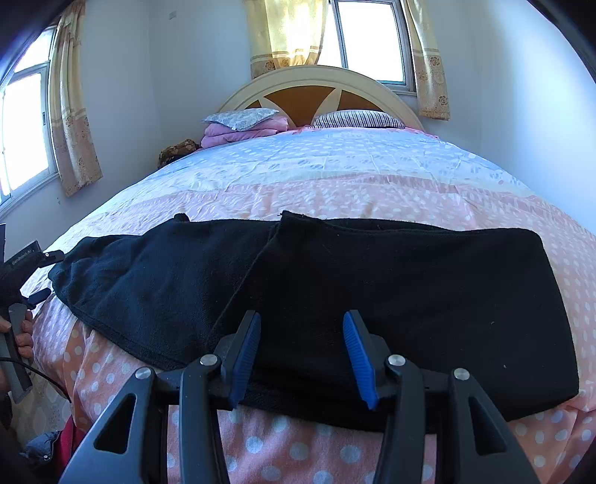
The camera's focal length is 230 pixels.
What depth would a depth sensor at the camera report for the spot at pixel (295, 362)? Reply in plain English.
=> Somewhere near 4.2 inches.
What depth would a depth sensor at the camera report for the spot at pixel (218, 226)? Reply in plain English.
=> Somewhere near 8.1 inches.
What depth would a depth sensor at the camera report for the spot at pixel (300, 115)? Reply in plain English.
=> Somewhere near 62.5 inches.
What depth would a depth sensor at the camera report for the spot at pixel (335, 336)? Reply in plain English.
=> Somewhere near 4.7 inches.
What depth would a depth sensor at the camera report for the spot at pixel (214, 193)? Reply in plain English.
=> Somewhere near 16.4 inches.
